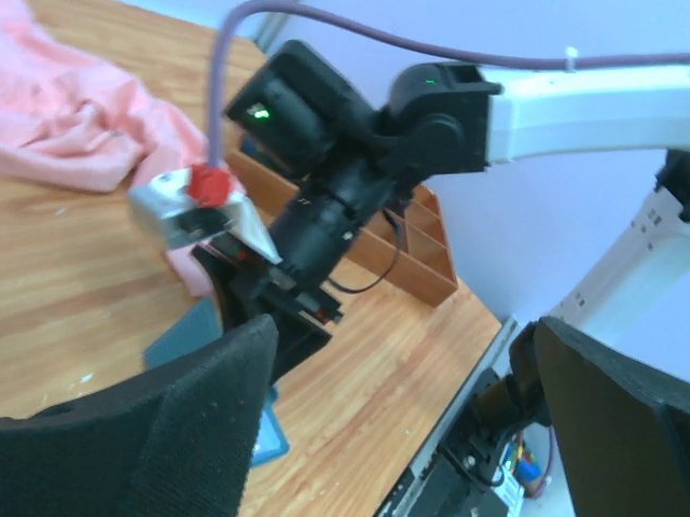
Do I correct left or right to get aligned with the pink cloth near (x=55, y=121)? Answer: left
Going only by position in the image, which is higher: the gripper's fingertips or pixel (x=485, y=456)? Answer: the gripper's fingertips
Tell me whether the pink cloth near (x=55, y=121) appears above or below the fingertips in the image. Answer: above
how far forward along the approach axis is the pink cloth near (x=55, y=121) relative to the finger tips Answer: 0.252 m
